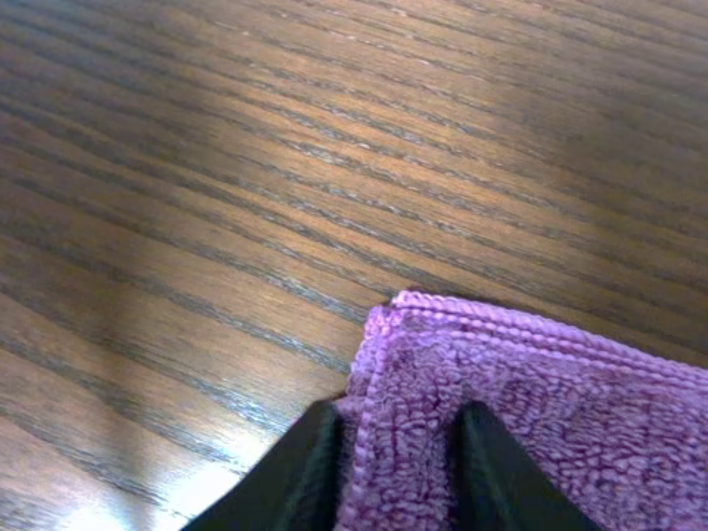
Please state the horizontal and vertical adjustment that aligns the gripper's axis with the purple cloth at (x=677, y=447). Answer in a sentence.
To face the purple cloth head-on, the hand should translate 55 mm to the right and 1 mm down.
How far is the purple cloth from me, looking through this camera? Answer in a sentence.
The purple cloth sits 93 mm from the camera.
